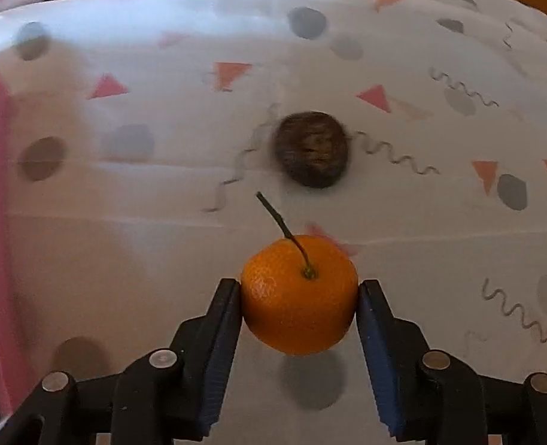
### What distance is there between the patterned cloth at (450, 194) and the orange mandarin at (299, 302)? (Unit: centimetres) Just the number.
15.3

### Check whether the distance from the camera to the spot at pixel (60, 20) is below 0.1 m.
No

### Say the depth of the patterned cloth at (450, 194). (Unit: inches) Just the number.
8.3

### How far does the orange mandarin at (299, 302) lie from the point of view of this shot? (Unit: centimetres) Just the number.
10.6

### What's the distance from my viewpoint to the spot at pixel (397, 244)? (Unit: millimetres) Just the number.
190

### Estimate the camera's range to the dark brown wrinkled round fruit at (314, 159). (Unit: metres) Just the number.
0.184

